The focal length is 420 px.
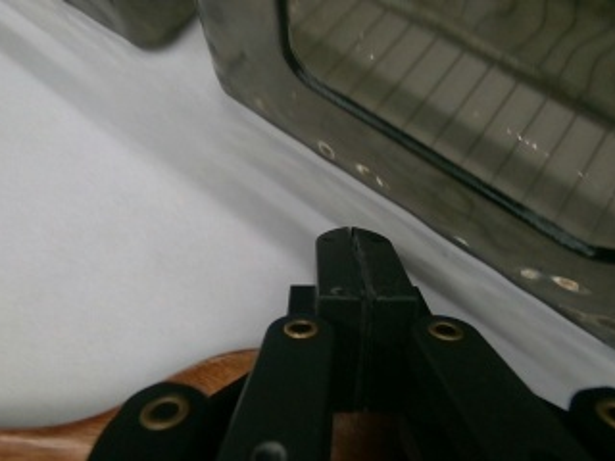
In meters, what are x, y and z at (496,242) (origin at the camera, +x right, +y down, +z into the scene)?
(0.047, 0.003, 0.104)

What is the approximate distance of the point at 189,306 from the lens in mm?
114

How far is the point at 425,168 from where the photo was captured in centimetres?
9.8

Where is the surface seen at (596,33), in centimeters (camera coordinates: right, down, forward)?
(3.7, -2.5, 5.3)

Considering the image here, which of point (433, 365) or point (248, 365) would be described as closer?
point (433, 365)

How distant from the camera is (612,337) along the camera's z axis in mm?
103

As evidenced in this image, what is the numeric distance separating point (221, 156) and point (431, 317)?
0.084 meters

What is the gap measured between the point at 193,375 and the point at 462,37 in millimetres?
79

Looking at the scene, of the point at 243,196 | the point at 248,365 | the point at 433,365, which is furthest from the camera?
the point at 243,196

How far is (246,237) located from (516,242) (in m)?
0.070

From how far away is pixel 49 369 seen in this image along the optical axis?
4.28 inches

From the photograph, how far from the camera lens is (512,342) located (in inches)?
4.28

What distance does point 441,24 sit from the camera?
65 mm

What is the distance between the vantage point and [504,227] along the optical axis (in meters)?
0.097

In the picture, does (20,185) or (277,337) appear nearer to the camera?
(277,337)

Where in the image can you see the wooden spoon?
(81, 423)

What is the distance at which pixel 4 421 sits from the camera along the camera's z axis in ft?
0.344
